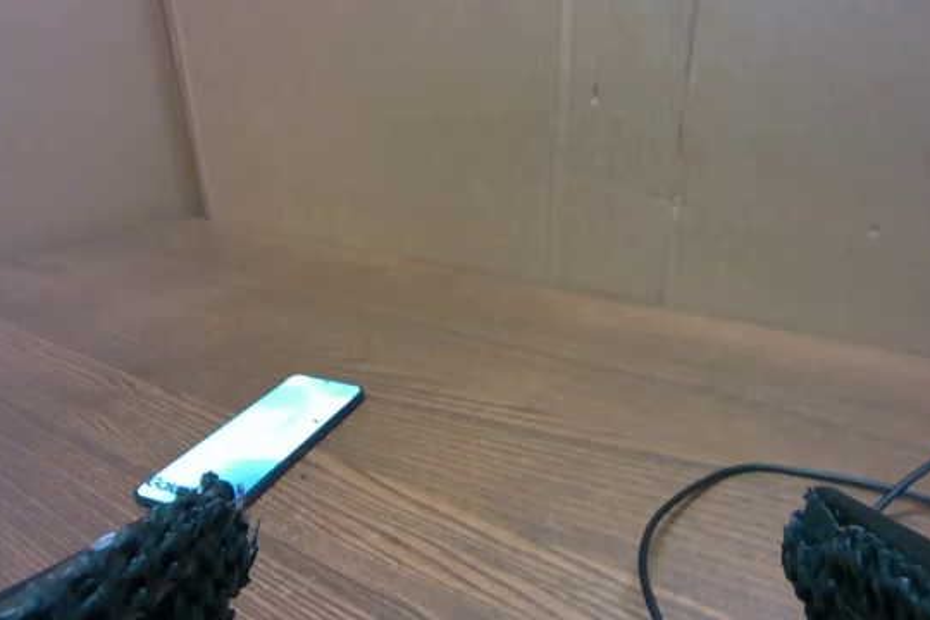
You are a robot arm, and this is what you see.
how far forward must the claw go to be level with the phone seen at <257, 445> Roughly 25.2 centimeters
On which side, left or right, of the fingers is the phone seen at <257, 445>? Left
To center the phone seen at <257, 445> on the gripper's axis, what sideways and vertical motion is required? 20.0 centimeters left; 18.7 centimeters down
